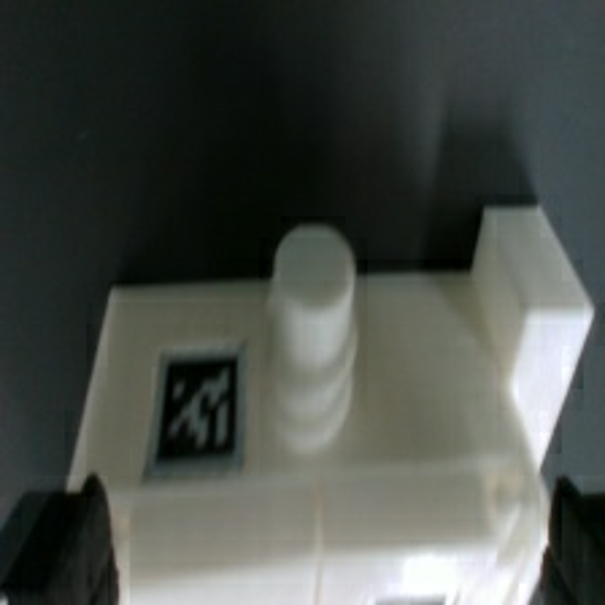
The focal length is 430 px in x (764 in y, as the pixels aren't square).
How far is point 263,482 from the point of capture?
0.11 m

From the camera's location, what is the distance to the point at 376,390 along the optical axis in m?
0.12

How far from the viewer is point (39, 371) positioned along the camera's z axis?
149 millimetres

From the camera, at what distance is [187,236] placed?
0.14m

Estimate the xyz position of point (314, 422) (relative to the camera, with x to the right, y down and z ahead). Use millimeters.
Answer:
(2, 18, 110)

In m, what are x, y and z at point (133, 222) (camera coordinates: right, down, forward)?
(-0.053, -0.013, 0.132)

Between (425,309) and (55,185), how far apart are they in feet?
0.38

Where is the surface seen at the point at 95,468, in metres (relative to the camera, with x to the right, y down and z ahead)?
(-0.053, 0.024, 0.107)

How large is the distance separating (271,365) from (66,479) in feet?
0.34

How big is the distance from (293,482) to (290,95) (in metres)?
0.06

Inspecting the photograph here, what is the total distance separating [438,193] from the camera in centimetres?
14.0

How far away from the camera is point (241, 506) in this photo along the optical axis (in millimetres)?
104

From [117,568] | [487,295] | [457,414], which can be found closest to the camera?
[117,568]

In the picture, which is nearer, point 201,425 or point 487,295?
point 201,425

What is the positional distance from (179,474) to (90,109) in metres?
0.06

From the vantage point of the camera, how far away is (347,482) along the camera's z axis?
4.24 inches

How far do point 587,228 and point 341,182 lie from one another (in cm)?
9.1

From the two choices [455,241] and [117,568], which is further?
[455,241]

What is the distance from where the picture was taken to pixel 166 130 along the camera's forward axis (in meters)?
0.12

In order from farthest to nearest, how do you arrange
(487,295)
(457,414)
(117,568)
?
(487,295)
(457,414)
(117,568)

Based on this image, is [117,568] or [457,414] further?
[457,414]

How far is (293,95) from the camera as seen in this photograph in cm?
12.2

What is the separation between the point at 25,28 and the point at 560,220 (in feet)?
0.55
